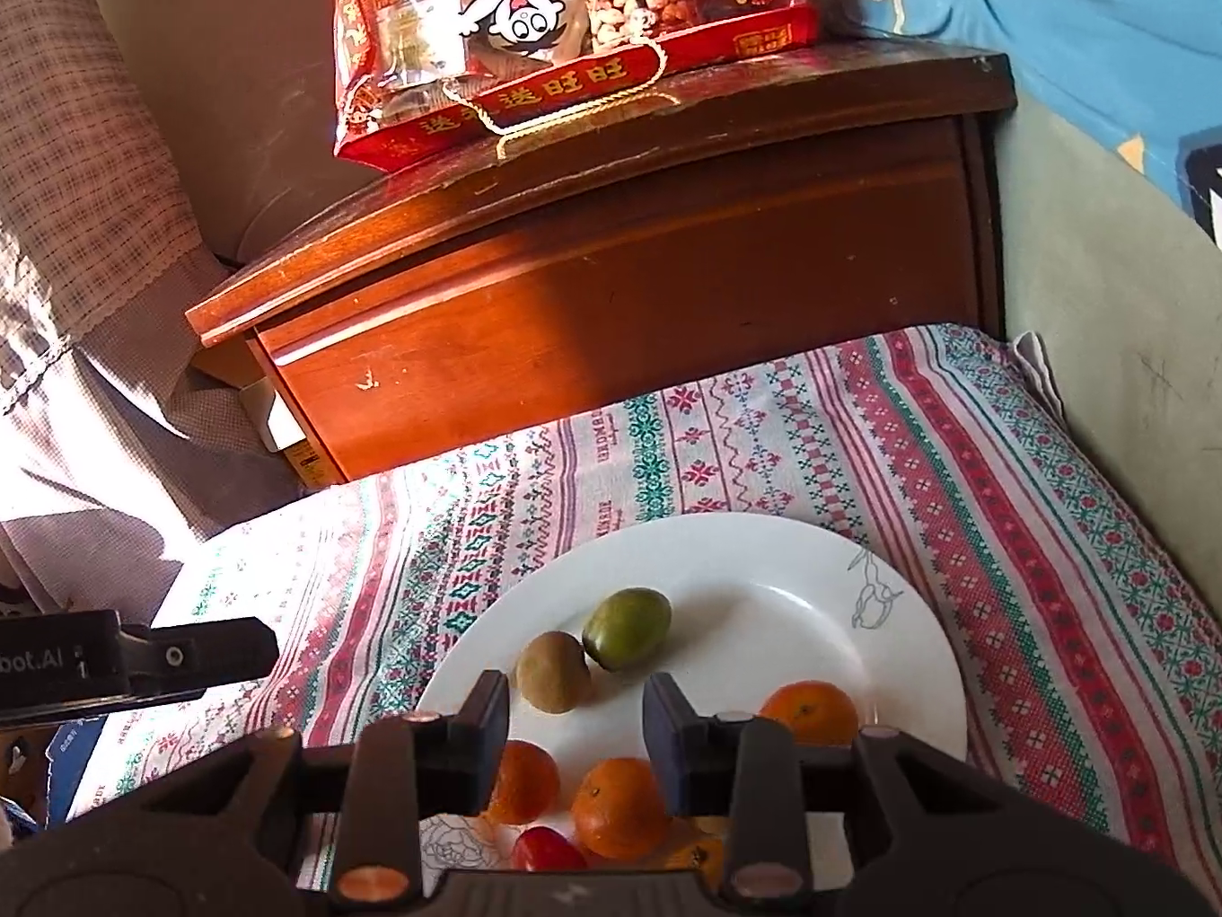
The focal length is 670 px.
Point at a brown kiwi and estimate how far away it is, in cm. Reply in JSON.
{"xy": [554, 670], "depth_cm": 24.4}
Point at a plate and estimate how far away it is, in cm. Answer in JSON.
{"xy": [919, 646], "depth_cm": 20.2}
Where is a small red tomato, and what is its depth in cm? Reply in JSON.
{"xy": [547, 850], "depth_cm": 19.2}
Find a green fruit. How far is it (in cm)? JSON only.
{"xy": [628, 628], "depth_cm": 24.2}
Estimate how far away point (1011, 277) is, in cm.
29.9
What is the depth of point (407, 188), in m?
0.350
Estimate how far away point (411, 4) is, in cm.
39.2
